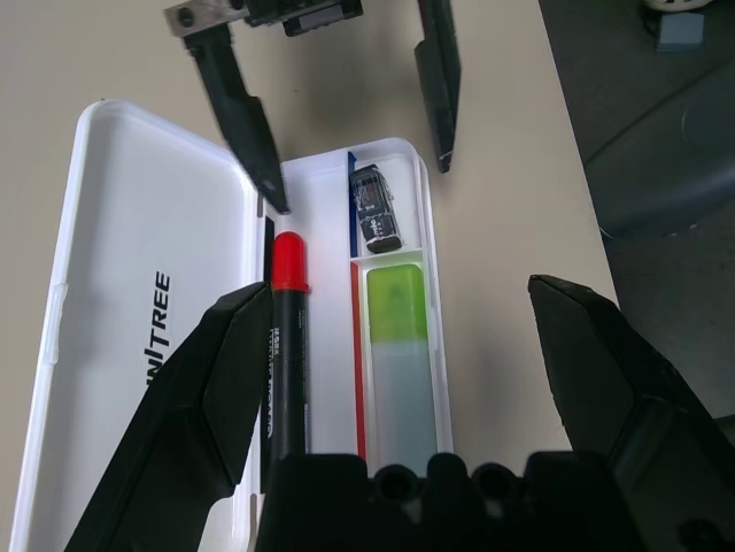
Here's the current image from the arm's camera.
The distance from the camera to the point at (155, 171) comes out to 19.9 centimetres.
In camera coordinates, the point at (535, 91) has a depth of 22.7 centimetres.
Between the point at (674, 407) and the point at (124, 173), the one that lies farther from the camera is the point at (124, 173).
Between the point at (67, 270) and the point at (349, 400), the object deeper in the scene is the point at (349, 400).
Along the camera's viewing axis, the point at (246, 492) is 19.5 centimetres out.
